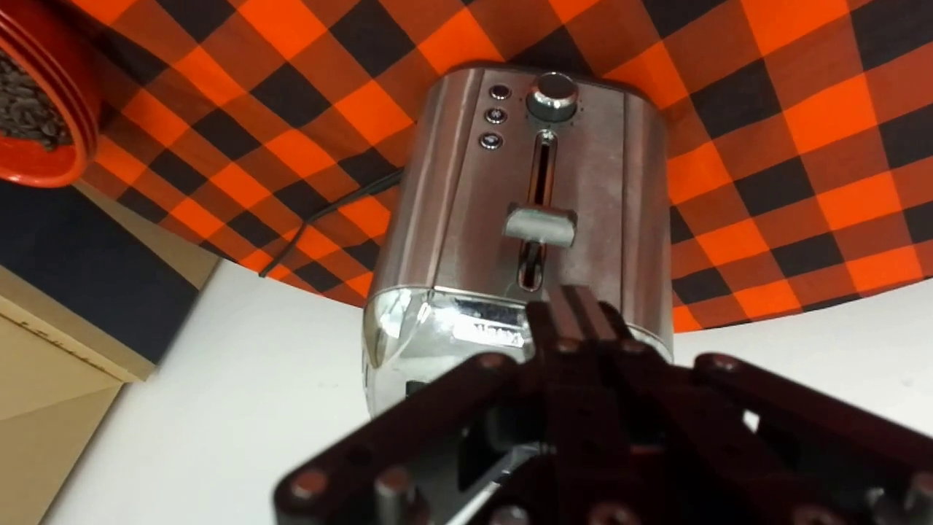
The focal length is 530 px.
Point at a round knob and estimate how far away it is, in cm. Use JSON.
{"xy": [552, 95], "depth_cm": 27.8}
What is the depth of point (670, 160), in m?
0.357
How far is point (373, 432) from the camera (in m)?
0.099
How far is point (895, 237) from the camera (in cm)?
37.2
